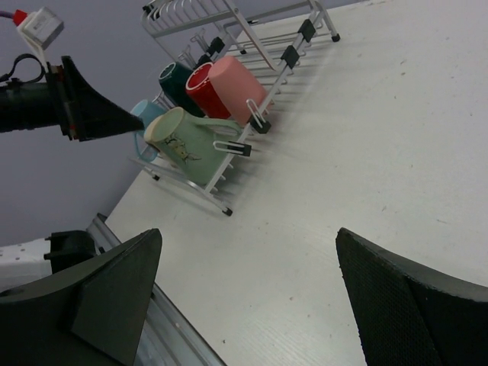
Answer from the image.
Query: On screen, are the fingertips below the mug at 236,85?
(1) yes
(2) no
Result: (1)
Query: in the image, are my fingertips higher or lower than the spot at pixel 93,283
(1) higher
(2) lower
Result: (1)
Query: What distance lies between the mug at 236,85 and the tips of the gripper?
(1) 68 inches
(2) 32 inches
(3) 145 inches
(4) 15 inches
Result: (4)
